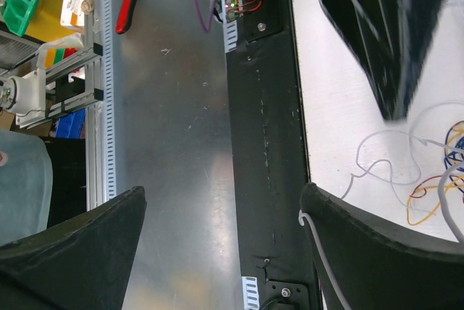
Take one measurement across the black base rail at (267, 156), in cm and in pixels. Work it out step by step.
Actual span ≈ 13.3 cm
Edges: (232, 160), (307, 153)
Span in pixels = √((307 − 232)² + (160 − 153)²) = 75 px
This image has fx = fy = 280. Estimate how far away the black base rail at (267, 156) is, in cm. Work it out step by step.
Depth = focal length × actual span / span in pixels = 280 × 13.3 / 75 = 49.7 cm
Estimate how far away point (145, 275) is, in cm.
61.3
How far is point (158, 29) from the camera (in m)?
0.633
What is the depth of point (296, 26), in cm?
45.5
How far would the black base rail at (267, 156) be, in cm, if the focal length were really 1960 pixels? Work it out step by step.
Depth = focal length × actual span / span in pixels = 1960 × 13.3 / 75 = 347.6 cm
